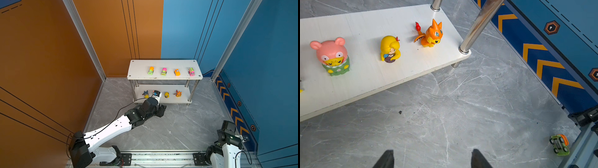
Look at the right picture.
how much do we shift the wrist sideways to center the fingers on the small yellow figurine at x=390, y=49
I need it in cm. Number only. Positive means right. -7.7
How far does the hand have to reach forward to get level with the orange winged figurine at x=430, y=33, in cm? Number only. 25.5
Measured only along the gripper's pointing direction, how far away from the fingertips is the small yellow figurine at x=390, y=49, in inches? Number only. 7.9
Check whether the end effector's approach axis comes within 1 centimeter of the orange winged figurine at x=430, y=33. No.
